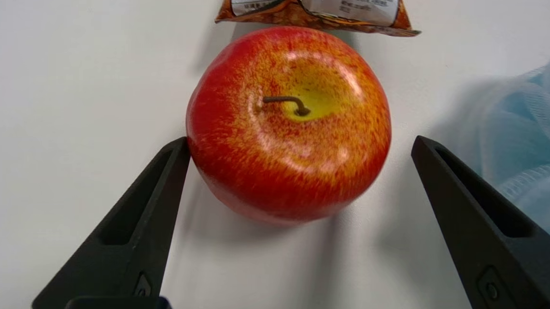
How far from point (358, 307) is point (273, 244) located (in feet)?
0.18

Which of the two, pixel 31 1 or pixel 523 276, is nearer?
pixel 523 276

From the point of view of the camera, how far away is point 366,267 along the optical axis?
0.16 meters

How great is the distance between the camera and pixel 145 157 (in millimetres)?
171

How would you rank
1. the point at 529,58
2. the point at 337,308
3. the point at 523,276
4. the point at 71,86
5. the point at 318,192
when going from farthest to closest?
the point at 529,58 > the point at 71,86 > the point at 337,308 > the point at 318,192 > the point at 523,276

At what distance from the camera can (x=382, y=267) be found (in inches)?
6.31

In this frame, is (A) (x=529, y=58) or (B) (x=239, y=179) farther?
(A) (x=529, y=58)

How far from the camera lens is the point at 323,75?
107 mm

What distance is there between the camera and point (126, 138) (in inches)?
6.84

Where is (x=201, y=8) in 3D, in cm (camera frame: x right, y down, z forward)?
(-4.7, -9.4, 20.1)

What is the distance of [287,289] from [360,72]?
0.11 m

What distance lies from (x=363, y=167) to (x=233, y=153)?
0.04 metres

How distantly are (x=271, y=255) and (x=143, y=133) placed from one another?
0.10 metres

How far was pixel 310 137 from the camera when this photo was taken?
0.10m

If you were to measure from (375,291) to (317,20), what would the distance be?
144 millimetres

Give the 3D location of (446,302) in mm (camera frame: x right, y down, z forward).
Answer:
(90, 78, 157)

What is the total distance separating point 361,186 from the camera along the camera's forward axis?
10.5 centimetres

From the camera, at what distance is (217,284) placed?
6.07 inches

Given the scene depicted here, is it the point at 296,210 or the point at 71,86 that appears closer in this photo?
the point at 296,210

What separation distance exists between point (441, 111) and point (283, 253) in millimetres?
128

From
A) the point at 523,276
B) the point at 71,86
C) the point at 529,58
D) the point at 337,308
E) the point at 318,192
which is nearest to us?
the point at 523,276

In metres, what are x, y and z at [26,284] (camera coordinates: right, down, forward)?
(-0.121, 0.063, 0.150)

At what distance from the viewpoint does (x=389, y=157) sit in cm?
17.8
